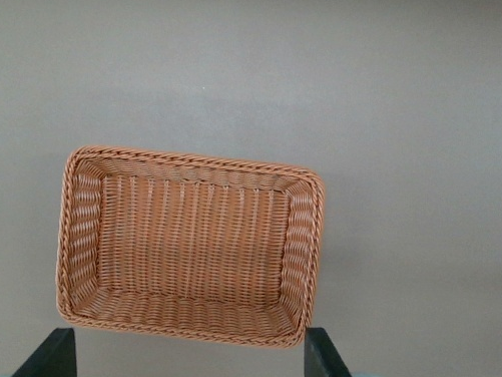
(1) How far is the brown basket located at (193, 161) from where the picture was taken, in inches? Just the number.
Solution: 19.2
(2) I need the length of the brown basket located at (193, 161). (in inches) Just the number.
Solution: 13.1
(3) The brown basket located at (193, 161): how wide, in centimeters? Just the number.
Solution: 23.8
